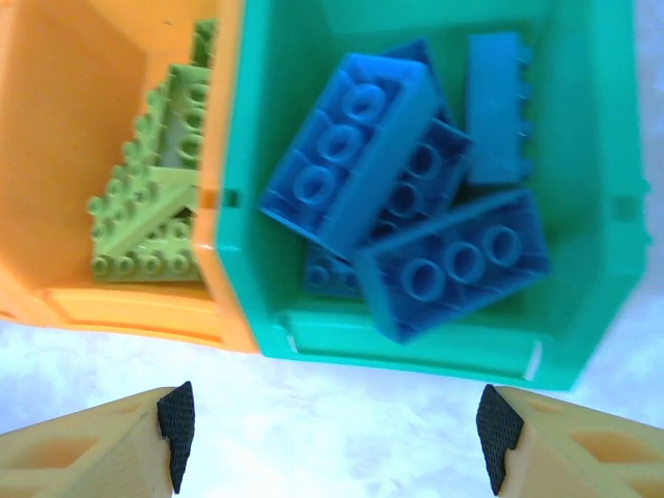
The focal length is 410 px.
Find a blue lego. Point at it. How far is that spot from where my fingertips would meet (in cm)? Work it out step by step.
Where the fingertips would meet: pixel (334, 407), depth ≈ 9.3 cm
Blue lego: pixel (448, 267), depth ≈ 13.3 cm
Forward = object depth - fingertip depth = 13.3 - 9.3 = 4.0 cm
Right of the fingertips ≈ 3.7 cm
Down from the fingertips ≈ -3.1 cm
Straight-line distance = sqrt(forward^2 + right^2 + down^2) = sqrt(4.0^2 + 3.7^2 + (-3.1)^2) = 6.3 cm
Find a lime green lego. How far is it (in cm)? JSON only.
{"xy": [205, 28], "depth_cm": 21.0}
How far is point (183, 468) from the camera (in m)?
0.089
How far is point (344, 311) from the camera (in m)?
0.154
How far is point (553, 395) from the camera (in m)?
0.172
